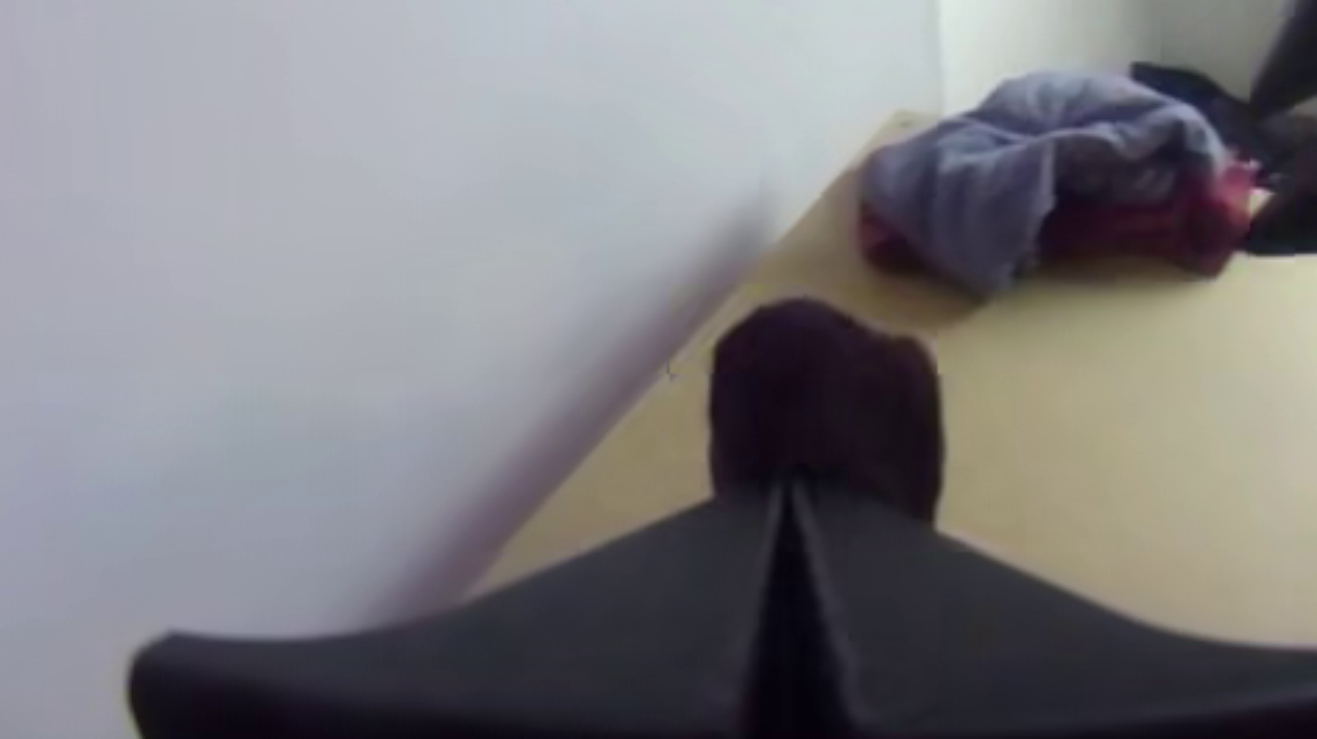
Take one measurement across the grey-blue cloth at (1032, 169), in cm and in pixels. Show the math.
Physical size: about 22.2 cm
Edge pixels: (905, 239), (1165, 97)
Size in the image = sqrt((1165 - 905)^2 + (239 - 97)^2) = 296 px
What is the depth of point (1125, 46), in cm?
183.6
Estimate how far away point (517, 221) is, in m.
0.701
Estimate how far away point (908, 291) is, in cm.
71.0
